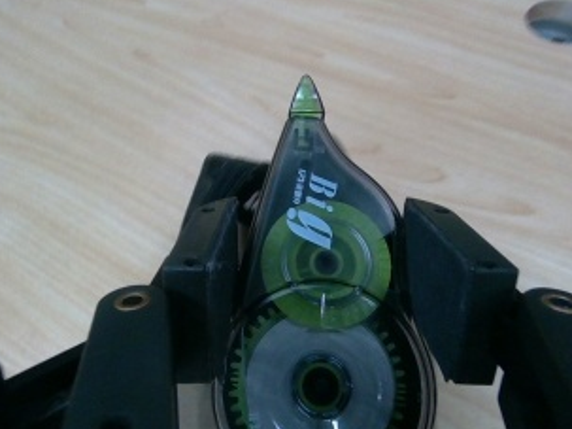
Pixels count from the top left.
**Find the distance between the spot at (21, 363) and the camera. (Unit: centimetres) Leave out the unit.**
21.6

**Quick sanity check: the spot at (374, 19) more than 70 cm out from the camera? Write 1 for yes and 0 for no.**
0

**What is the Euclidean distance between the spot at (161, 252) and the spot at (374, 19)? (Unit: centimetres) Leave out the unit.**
23.7

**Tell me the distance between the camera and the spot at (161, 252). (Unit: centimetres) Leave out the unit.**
24.0

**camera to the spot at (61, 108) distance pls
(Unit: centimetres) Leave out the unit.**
30.8

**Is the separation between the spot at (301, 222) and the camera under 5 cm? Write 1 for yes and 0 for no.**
0

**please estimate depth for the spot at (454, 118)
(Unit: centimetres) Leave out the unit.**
26.6

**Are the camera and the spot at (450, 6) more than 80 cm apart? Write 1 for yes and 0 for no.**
0

